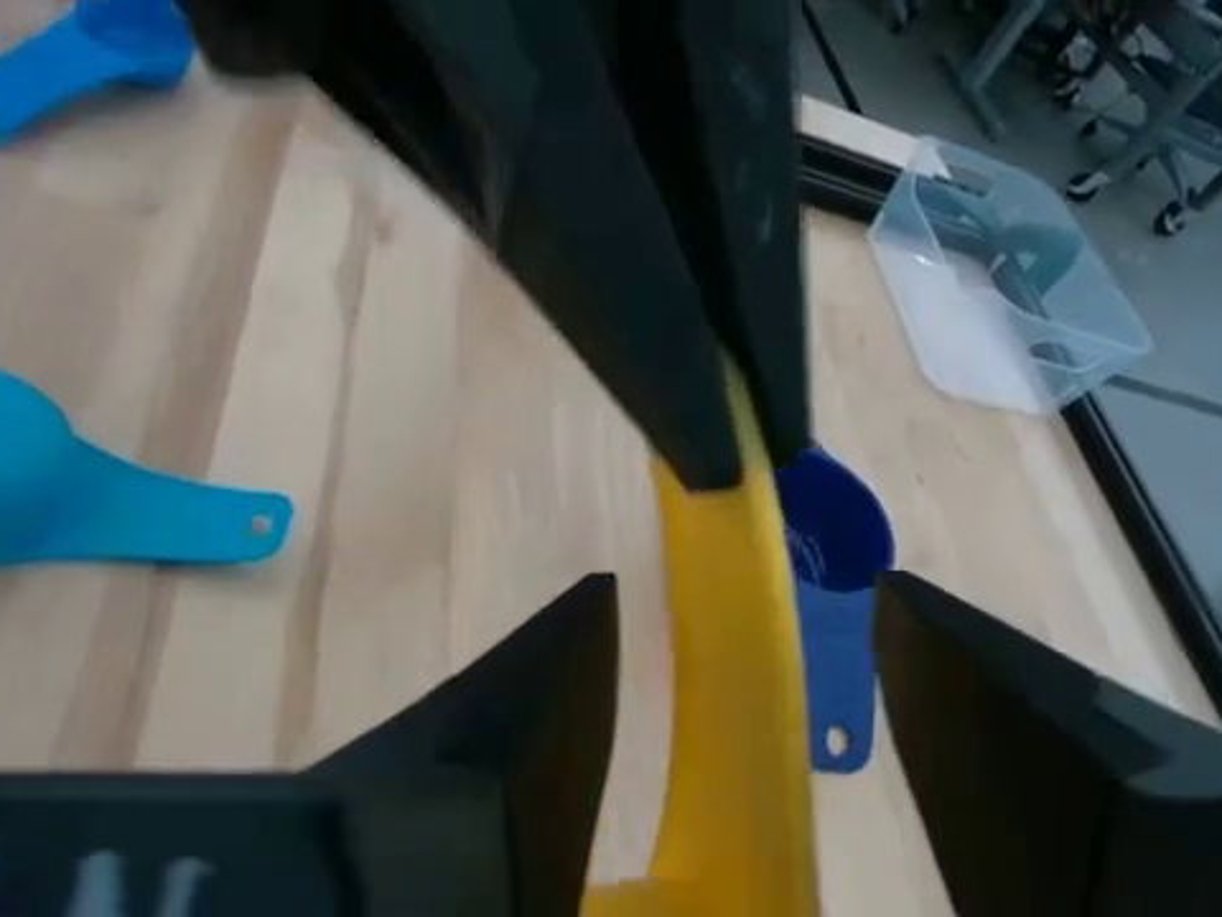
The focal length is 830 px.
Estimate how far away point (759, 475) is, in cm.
8.9
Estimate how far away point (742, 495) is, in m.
0.090
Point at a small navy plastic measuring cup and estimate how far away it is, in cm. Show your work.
Position in the image: (838, 526)
Opposite edges: (828, 457), (865, 763)
Apparent size = √((865 - 828)² + (763 - 457)²) = 308 px
True size ≈ 12.4 cm
Depth = focal length × true size / apparent size = 830 × 12.4 / 308 = 33.4 cm
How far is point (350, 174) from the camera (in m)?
0.436
